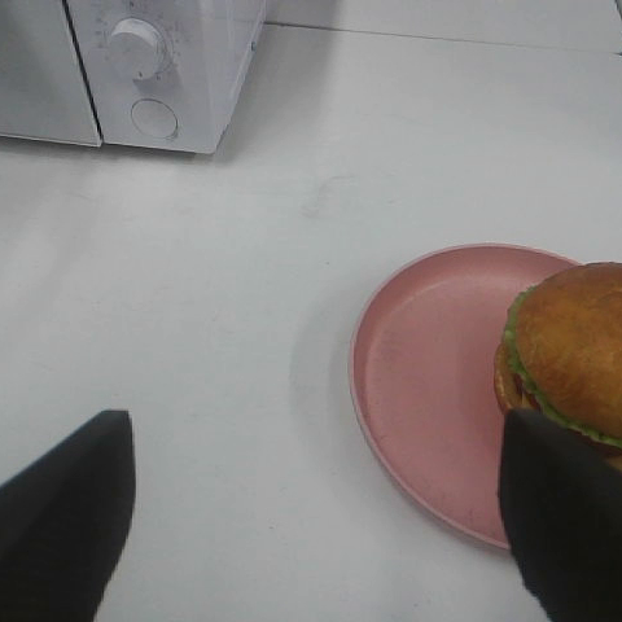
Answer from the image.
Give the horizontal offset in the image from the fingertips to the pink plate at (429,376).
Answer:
7.3cm to the right
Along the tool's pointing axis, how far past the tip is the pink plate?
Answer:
25.1cm
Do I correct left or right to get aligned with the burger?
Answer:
right
